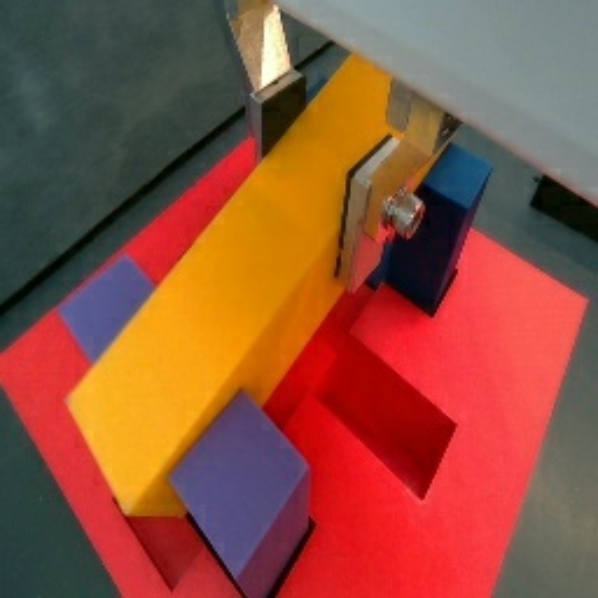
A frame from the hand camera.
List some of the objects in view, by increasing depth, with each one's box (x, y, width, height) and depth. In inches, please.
purple block: [171, 392, 140, 206], 4.1 in
purple block: [58, 257, 96, 105], 5.3 in
blue block: [385, 145, 108, 170], 7.3 in
red board: [0, 142, 584, 456], 7.4 in

